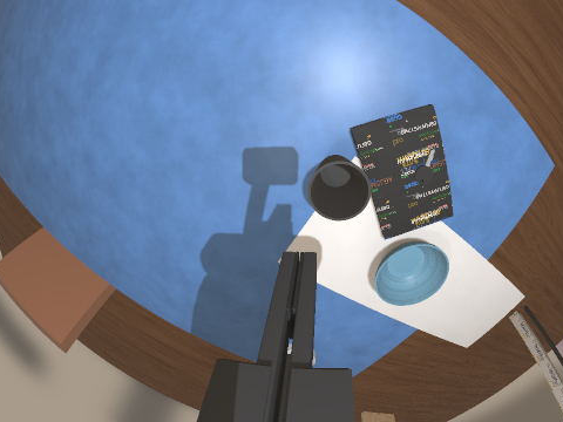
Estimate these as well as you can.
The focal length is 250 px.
Q1. Distance of pixel (441, 265) from the lens in m? No need to be exact.
A1. 0.33

Q2. What distance separates the cup at (339, 189) from the camera in m? No need to be exact.
A2. 0.33

Q3. Would you say the book at (398, 165) or the bowl at (411, 273) is farther from the camera?
A3. bowl

